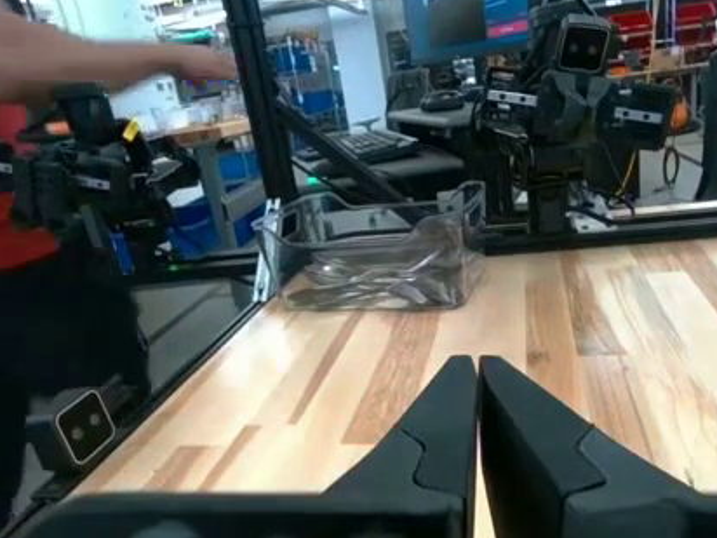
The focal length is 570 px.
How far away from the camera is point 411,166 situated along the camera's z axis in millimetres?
1194

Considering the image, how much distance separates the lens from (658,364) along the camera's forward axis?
0.422 m

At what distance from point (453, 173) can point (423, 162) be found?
0.228 feet

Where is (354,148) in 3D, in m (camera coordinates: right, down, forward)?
(-0.006, -0.282, 1.346)

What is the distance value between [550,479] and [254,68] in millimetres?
748

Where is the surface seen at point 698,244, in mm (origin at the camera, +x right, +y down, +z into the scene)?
(419, -31, 648)

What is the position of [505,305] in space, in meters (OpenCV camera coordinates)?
(0.157, 0.039, 0.583)

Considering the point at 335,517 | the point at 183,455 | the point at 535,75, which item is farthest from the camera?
the point at 535,75

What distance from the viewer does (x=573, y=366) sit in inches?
17.50

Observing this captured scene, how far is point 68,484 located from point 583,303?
18.49 inches

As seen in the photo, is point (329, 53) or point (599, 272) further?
point (329, 53)

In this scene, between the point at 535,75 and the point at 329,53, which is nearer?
the point at 535,75

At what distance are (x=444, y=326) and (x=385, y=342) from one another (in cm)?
6.3

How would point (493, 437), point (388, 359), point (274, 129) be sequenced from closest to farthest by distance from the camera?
point (493, 437) → point (388, 359) → point (274, 129)

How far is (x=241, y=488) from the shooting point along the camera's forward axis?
38.1 cm

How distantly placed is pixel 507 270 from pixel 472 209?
110mm

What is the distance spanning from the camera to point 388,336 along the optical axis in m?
0.567

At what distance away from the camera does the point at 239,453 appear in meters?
0.422

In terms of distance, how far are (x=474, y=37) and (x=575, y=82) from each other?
2.843 feet

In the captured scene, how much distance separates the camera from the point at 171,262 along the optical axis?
91.8 centimetres

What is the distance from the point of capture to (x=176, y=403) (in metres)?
0.516

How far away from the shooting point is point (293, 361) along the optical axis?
552 millimetres
